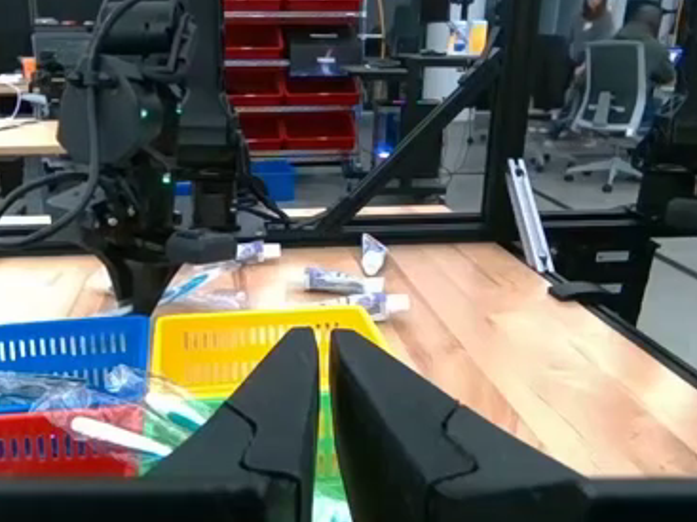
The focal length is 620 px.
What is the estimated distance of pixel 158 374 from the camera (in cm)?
36.6

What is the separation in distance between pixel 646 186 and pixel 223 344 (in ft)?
2.144

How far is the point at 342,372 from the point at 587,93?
156.28 inches

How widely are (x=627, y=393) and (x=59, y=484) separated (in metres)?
0.501

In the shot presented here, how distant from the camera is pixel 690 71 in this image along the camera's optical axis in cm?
74.1

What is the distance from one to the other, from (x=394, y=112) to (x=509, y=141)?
296.5cm

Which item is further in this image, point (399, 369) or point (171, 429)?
point (171, 429)

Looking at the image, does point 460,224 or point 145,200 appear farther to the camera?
point 460,224

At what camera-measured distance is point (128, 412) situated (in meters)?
0.309

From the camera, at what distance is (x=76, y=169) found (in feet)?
1.401

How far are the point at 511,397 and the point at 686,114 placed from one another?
483 millimetres

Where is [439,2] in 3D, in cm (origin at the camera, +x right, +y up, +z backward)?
(51.7, 150.2, -364.7)

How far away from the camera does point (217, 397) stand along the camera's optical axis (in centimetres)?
33.7

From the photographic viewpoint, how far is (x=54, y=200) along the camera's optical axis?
458 mm

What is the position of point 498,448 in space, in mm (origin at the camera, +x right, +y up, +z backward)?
(16, -20, -68)

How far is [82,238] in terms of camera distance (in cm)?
49.4

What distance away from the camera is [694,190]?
83.3 cm

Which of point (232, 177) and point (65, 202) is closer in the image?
point (65, 202)

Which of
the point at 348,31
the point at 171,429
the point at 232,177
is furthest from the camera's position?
the point at 348,31

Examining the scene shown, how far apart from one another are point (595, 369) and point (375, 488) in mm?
472

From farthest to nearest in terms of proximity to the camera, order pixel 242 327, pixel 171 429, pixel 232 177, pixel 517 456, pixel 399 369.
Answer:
pixel 232 177, pixel 242 327, pixel 171 429, pixel 399 369, pixel 517 456

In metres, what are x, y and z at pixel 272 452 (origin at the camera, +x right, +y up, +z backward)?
(-0.008, -0.020, -0.063)

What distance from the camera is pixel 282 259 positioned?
2.329 ft
